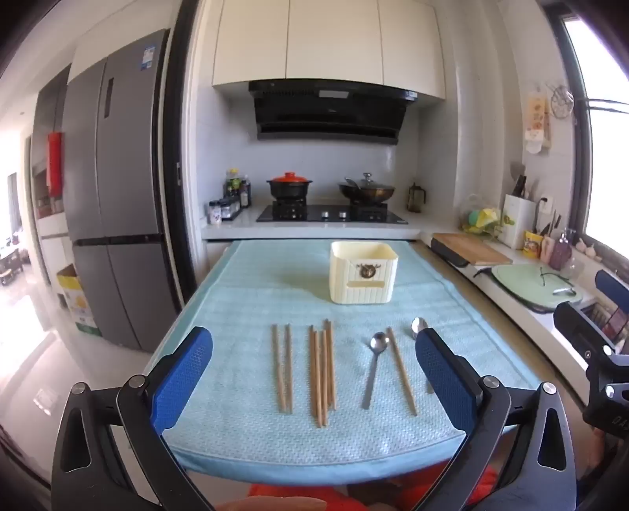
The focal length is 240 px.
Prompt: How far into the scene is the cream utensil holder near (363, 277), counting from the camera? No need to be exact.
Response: 57 centimetres.

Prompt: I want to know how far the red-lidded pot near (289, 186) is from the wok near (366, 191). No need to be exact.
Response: 39 centimetres.

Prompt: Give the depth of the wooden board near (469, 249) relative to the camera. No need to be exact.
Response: 77 centimetres.

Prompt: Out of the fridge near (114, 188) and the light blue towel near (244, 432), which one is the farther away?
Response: The fridge.

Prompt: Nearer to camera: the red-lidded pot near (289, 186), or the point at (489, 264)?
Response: The point at (489, 264).

